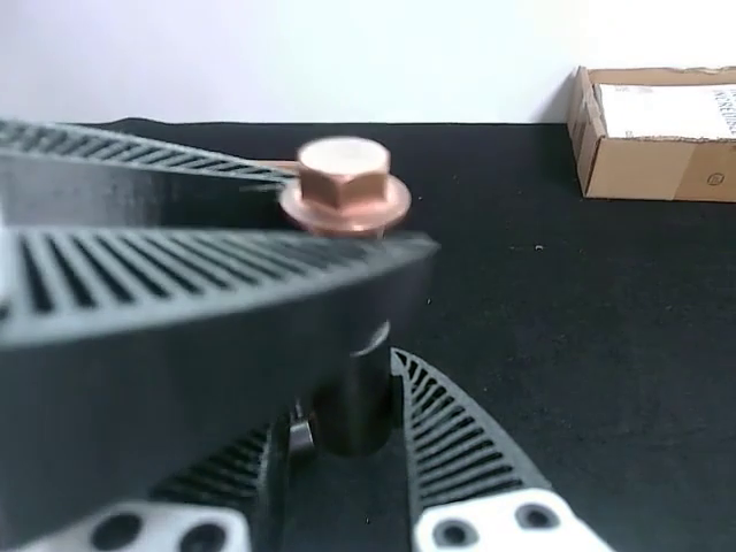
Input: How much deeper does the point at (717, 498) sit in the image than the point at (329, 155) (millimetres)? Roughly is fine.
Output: 143 mm
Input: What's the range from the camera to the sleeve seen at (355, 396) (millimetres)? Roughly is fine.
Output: 115 mm
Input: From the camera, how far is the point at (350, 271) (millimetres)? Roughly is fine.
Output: 82 mm
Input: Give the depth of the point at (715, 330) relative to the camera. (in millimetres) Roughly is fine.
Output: 297 mm
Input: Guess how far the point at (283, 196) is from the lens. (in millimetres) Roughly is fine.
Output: 102 mm
